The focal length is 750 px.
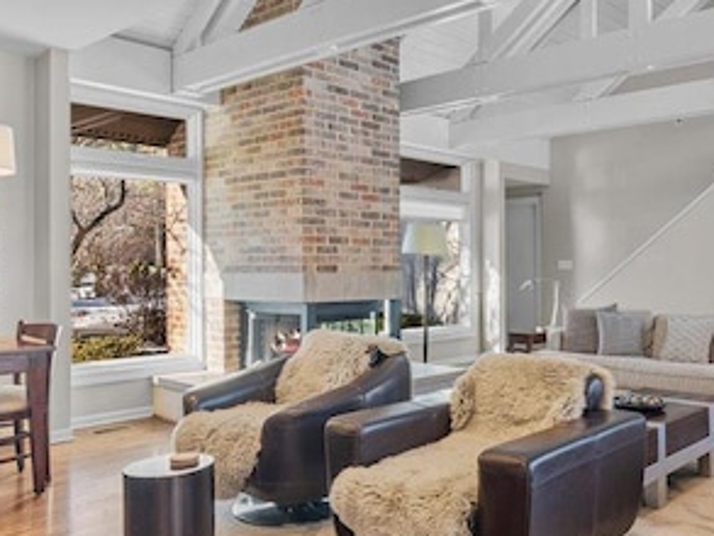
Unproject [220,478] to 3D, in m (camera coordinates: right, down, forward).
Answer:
(-0.56, 0.91, 3.42)

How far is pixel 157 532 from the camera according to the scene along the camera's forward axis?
2856 millimetres

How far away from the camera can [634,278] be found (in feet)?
24.1

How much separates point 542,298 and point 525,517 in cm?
729

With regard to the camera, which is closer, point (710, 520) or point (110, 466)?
point (710, 520)

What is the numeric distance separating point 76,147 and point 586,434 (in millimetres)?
4694

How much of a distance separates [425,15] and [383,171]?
227cm

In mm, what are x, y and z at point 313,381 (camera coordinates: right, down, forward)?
(-195, 574, 3933)

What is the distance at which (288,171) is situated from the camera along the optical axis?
5.87 m

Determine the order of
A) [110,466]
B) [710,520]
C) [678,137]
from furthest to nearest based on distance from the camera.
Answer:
[678,137]
[110,466]
[710,520]

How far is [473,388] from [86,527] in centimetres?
194

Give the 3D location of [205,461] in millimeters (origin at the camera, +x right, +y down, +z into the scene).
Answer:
(-546, 739, 3044)

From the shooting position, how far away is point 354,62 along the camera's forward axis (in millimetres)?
6143

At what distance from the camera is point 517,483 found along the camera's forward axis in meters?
2.22

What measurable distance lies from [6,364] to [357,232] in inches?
104

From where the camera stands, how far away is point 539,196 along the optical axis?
9152 mm

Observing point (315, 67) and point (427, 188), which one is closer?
point (315, 67)

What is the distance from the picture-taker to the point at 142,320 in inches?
254

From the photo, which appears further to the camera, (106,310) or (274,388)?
(106,310)

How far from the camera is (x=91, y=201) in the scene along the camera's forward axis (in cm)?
627

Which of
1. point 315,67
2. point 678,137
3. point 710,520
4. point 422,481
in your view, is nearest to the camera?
point 422,481

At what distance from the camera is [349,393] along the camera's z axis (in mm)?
3584

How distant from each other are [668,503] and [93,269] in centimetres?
456
